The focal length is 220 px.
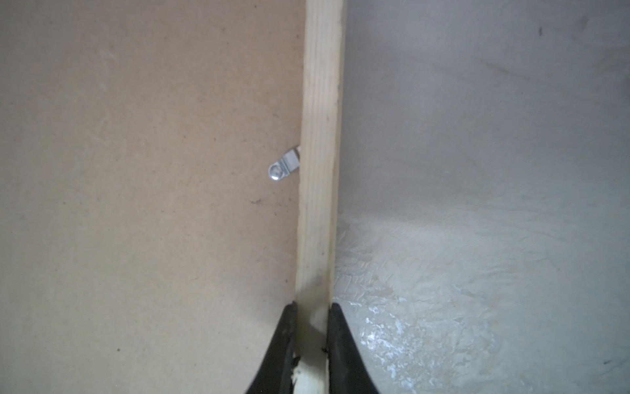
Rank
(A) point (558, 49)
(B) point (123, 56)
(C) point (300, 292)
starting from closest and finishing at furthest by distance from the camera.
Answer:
(C) point (300, 292), (A) point (558, 49), (B) point (123, 56)

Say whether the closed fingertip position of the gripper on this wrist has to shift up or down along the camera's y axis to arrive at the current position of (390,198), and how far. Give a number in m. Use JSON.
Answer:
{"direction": "up", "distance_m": 0.048}

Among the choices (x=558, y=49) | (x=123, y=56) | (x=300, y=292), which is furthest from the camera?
(x=123, y=56)

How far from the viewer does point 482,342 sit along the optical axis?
0.510ft

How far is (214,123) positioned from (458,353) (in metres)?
0.23

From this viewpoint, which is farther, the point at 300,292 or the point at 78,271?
the point at 78,271

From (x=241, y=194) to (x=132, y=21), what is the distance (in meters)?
0.14

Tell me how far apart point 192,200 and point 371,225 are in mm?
131

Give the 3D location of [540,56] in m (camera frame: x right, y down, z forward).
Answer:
(0.147, -0.083, 0.142)

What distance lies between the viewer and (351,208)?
156mm

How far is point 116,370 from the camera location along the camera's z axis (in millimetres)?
178

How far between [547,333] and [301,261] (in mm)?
189

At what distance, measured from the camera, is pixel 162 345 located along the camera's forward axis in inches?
6.84

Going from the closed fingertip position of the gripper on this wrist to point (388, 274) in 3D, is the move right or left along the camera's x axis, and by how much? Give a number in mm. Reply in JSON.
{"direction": "right", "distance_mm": 56}

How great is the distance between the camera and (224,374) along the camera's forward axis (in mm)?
171

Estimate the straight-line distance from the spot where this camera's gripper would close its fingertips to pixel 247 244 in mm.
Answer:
84

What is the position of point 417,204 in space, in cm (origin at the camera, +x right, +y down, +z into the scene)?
(7.3, 0.6, 15.2)

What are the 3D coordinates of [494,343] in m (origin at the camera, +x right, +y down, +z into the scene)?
(0.128, 0.098, 0.155)

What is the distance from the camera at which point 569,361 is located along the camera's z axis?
15.2 cm

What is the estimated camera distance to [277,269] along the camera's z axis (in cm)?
16.3

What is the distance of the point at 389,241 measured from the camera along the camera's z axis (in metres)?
0.15

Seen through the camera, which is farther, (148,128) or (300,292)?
(148,128)

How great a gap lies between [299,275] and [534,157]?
170mm

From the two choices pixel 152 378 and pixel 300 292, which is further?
pixel 152 378

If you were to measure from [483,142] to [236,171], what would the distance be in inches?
6.67

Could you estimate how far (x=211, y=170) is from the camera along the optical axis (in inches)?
6.34

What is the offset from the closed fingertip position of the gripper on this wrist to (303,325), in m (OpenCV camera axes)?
(-0.002, -0.006, -0.014)
